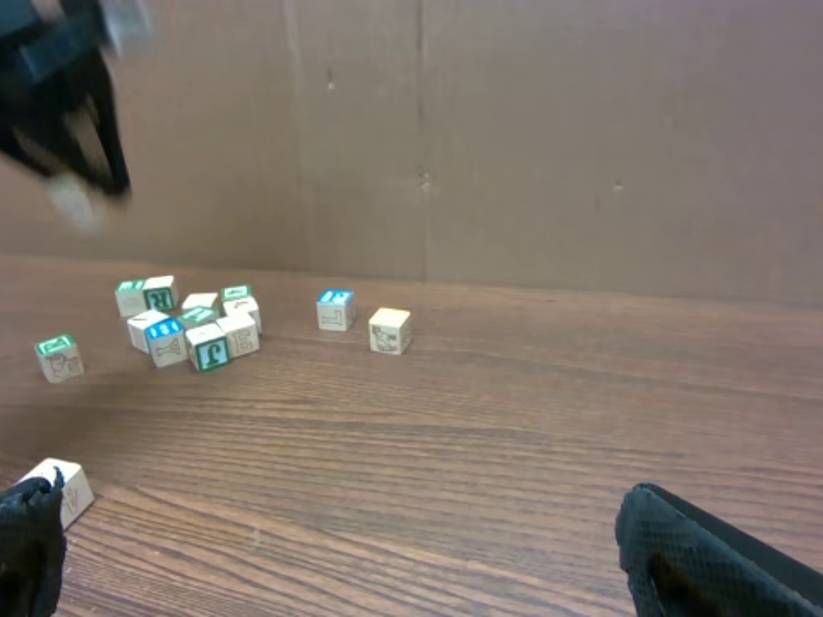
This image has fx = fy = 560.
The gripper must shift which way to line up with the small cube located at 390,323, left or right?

Right

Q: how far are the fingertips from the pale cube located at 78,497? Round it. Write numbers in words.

Thirteen inches

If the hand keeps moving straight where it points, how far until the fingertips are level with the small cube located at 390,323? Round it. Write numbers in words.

Fifteen inches

